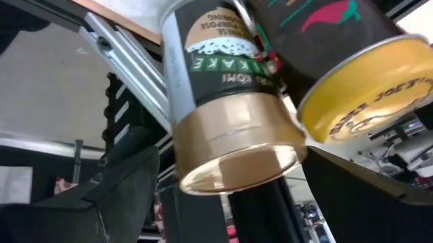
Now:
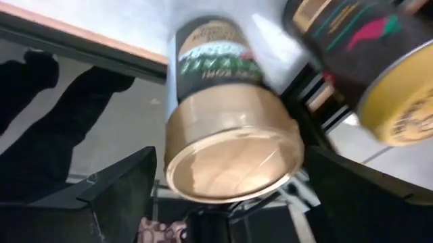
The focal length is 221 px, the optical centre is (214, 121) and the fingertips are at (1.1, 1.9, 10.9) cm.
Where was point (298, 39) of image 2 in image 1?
[244, 5]
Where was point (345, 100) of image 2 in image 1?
[287, 90]
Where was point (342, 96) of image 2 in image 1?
[285, 84]
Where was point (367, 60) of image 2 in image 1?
[320, 49]
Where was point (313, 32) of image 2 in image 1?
[269, 1]
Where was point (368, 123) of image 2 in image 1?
[306, 121]
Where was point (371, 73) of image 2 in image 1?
[320, 67]
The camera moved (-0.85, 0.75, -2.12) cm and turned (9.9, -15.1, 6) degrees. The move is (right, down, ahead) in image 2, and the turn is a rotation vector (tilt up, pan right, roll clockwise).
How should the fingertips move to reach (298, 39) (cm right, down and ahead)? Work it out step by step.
Match in image 1: (244, 5)
Lens distortion: small
Without the rotation = (244, 5) rotated by (-9.9, 15.1, -6) degrees = (292, 39)
Disparity in x = 292 - 298 = -6 px, too small to triangulate
Depth ~ 14.6 cm
Right of the camera = (x - centre x) * depth / focal length = (298 - 214) * 14.6 / 221 = 5.5 cm
Down from the camera = (y - centre y) * depth / focal length = (39 - 121) * 14.6 / 221 = -5.4 cm
Offset = (right, down, depth) - fingertips = (5.5, -5.4, 14.6) - (1.1, 1.9, 10.9) = (4.4, -7.3, 3.7) cm
Between the fingers? no
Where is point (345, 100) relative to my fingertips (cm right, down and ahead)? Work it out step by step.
Match in image 1: (287, 90)
Lens distortion: small
Without the rotation = (287, 90) rotated by (-9.9, 15.1, -6) degrees = (356, 115)
Disparity in y = 115 - 100 = 15 px
Pixels from centre = 115 - 121 = -6 px
Depth = (focal length * move down - pixels from centre * move ahead) / disparity = (221 * 0.75 - (-6) * (-2.12)) / 15 = (165.75 - 12.72) / 15 = 153.03 / 15 = 10.2 cm
Right of the camera = (x - centre x) * depth / focal length = (345 - 214) * 10.2 / 221 = 6.0 cm
Down from the camera = (y - centre y) * depth / focal length = (100 - 121) * 10.2 / 221 = -1.0 cm
Offset = (right, down, depth) - fingertips = (6.0, -1.0, 10.2) - (1.1, 1.9, 10.9) = (4.9, -2.9, -0.7) cm
Between the fingers? no
